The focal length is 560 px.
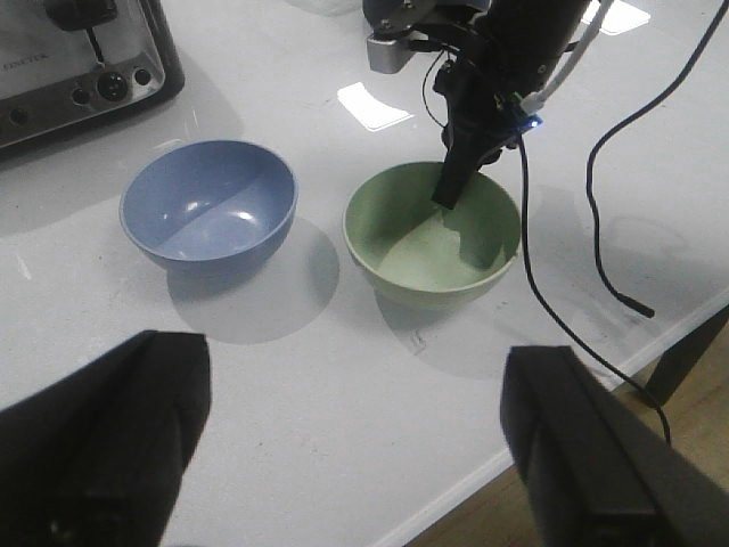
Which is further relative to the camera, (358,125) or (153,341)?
(358,125)

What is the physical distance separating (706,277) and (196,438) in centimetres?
46.8

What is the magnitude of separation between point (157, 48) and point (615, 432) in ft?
1.86

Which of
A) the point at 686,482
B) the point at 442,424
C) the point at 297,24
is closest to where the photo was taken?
the point at 686,482

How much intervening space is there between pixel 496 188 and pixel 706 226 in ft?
0.67

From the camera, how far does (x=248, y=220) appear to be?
1.623 ft

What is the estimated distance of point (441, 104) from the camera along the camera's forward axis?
60.8 centimetres

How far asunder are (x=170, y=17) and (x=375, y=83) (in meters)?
0.30

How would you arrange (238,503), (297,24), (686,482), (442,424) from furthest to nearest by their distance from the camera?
(297,24)
(442,424)
(238,503)
(686,482)

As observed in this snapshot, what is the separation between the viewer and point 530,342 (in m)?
0.42

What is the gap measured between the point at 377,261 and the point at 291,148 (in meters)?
0.17

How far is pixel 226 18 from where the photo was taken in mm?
727

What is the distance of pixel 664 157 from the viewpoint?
550 mm

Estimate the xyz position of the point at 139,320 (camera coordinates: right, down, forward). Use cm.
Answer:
(-17.2, 5.5, 42.8)

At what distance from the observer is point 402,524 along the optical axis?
0.34 metres

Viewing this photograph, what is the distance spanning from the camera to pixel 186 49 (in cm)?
67.8

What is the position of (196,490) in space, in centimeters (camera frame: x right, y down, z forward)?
(-10.4, 15.0, 34.8)

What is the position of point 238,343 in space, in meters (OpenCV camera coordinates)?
(-0.094, 0.071, 0.415)

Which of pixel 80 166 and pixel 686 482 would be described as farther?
pixel 80 166

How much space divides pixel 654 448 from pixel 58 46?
1.848 feet

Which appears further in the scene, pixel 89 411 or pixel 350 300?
pixel 350 300

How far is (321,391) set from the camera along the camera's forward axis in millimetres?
390

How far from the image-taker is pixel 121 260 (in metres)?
0.47
